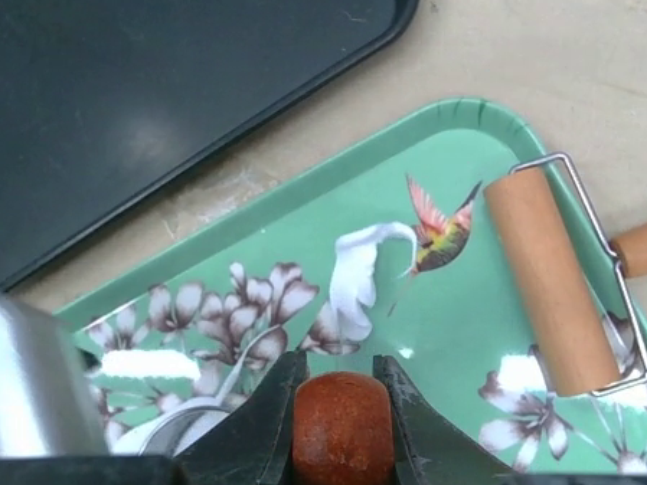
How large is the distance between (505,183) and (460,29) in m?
0.103

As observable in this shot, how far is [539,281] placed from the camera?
11.40 inches

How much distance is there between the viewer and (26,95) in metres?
0.410

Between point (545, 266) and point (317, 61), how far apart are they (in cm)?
17.4

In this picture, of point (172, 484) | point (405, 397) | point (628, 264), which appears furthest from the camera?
point (628, 264)

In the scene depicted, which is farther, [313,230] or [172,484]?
[313,230]

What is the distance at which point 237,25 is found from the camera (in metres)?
0.380

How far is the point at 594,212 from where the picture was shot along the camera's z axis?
12.35 inches

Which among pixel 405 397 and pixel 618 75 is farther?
pixel 618 75

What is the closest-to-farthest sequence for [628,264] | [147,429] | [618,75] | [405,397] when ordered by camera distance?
[405,397] < [628,264] < [618,75] < [147,429]

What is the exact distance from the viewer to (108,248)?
0.381 m

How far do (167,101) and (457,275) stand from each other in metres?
0.201

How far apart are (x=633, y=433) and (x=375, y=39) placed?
24.0 cm

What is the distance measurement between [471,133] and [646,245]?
10.5 centimetres

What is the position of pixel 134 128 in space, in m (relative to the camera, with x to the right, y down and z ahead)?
(-0.114, -0.069, 0.386)

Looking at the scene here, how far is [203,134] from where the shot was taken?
37.4 cm

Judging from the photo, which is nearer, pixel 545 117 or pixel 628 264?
pixel 628 264

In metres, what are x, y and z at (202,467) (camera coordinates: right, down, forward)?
(-0.015, 0.029, 0.079)

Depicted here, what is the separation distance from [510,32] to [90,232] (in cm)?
25.9

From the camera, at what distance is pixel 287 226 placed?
0.353 m

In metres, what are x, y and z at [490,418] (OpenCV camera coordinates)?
(0.085, 0.089, 0.310)

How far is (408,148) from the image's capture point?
13.43 inches

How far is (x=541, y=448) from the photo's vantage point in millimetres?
302
